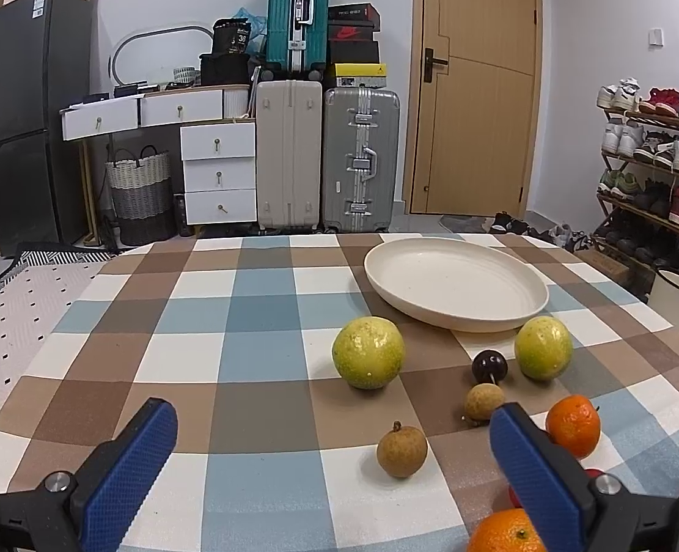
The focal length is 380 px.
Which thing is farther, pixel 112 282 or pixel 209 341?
pixel 112 282

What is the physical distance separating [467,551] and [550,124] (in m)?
2.695

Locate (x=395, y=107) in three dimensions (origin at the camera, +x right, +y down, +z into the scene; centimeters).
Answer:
(25.6, -76.5, 157.8)

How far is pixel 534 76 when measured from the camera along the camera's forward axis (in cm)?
204.5

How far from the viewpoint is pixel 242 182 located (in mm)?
1665

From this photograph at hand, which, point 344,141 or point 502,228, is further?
point 502,228

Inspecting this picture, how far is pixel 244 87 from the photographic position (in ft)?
4.999

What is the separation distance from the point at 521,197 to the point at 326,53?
65.56 inches

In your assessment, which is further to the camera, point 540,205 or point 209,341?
point 540,205

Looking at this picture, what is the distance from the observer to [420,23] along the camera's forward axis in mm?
1848

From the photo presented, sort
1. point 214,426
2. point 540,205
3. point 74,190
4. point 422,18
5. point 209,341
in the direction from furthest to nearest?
point 540,205 → point 422,18 → point 74,190 → point 209,341 → point 214,426

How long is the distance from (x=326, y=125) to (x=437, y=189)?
100.2 centimetres

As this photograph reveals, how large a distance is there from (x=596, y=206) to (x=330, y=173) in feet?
5.073

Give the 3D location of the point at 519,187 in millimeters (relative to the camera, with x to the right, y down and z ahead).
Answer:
(1273, -632, 2394)

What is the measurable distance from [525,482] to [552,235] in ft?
6.811

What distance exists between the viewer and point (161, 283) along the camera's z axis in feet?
1.246

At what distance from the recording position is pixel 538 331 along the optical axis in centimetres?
25.0

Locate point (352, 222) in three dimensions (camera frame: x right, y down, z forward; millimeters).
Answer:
(64, -257, 1784)

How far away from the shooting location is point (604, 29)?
139.7cm

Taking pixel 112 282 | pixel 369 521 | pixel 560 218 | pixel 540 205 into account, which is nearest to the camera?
pixel 369 521

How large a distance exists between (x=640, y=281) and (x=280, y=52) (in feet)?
6.265

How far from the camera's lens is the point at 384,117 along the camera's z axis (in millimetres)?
1590

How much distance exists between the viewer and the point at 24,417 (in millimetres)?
183
